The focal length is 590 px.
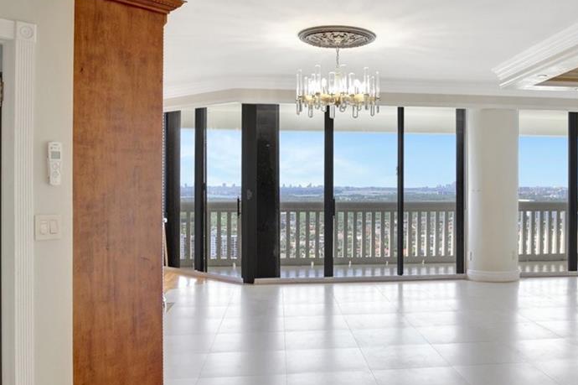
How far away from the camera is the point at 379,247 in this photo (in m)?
8.52

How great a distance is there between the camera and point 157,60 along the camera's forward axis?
11.4 ft

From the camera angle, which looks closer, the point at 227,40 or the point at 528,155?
the point at 227,40

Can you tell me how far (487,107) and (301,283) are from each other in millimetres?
3477

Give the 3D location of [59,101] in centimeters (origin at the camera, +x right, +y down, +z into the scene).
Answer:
(-108, -44, 307)

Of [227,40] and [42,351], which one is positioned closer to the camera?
[42,351]

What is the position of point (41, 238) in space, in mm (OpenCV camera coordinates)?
(-1151, 222, 3012)

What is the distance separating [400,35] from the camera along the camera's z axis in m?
5.23

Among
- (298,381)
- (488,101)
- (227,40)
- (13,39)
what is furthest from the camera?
(488,101)

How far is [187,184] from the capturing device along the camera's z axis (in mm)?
8925

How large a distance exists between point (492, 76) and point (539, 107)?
1067 mm

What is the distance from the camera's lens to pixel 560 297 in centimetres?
660

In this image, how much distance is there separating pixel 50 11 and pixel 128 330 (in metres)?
1.69

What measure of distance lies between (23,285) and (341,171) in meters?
5.67

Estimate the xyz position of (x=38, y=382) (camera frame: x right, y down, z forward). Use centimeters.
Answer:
(-117, 91, 301)

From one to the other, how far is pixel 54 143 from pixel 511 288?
6015 millimetres

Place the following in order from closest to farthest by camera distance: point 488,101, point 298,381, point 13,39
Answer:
1. point 13,39
2. point 298,381
3. point 488,101

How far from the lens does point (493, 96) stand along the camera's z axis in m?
7.64

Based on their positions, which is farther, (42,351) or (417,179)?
(417,179)

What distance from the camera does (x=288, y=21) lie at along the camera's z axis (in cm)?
494

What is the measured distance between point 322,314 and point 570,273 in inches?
165

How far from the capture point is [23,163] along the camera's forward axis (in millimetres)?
2945

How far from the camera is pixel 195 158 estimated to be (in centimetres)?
878
